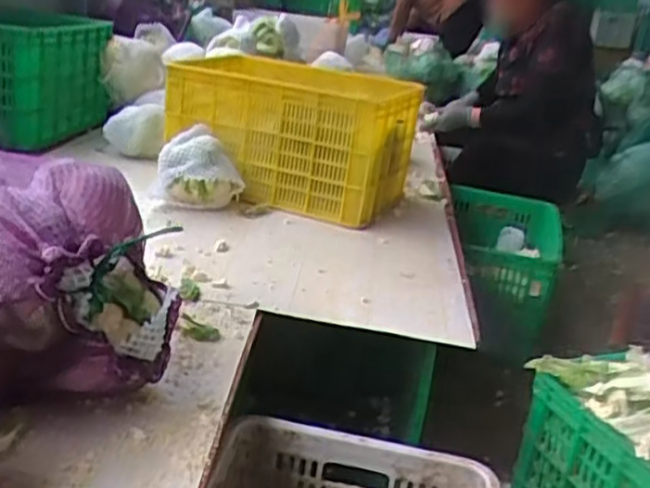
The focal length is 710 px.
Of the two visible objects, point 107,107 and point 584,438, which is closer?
point 584,438

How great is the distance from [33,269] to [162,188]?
0.833 m

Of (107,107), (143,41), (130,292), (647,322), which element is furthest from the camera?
(143,41)

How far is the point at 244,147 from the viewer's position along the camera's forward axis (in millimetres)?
1629

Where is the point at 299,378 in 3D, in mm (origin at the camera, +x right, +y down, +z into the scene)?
(-50, 268, 1432)

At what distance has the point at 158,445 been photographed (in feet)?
2.546

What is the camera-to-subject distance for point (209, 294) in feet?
3.772

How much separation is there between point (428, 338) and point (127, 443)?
535 mm

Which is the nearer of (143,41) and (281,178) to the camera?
(281,178)

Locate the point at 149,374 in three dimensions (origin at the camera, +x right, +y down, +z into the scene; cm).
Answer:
(-20.2, 15.0, 81.4)

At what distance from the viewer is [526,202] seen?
2.235 m

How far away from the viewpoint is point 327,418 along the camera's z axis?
5.182 feet

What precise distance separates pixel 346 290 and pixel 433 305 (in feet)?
0.501

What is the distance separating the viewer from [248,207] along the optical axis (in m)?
1.619

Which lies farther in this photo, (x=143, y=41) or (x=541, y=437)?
(x=143, y=41)

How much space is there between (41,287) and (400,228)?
3.344 ft

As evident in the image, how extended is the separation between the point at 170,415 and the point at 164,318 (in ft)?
0.375

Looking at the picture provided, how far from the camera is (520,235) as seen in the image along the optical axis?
87.39 inches

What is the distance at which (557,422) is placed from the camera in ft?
3.867

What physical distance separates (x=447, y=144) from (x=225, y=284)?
1.616 metres

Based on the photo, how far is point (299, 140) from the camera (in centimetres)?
151.4

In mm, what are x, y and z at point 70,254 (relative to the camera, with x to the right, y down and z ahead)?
(-257, 11, 708)

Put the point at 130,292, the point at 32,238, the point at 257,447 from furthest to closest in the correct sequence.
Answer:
1. the point at 257,447
2. the point at 130,292
3. the point at 32,238
